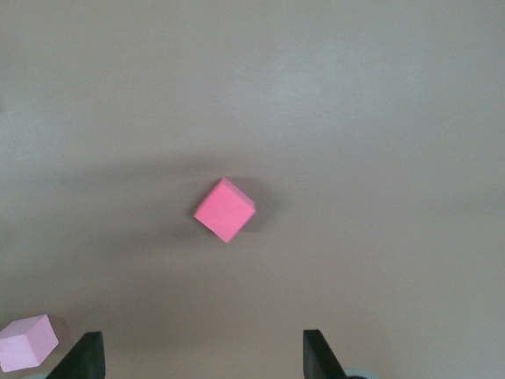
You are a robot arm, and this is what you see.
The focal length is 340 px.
Q1. Would a gripper moving from the light pink cube at (27, 340) to the pink block at (226, 210) need to go leftward in the frame?
A1. No.

Q2. The light pink cube at (27, 340) should sit in the middle of the final image. Trimming is not allowed, only adding canvas: which side, left or right?
A2. Left.

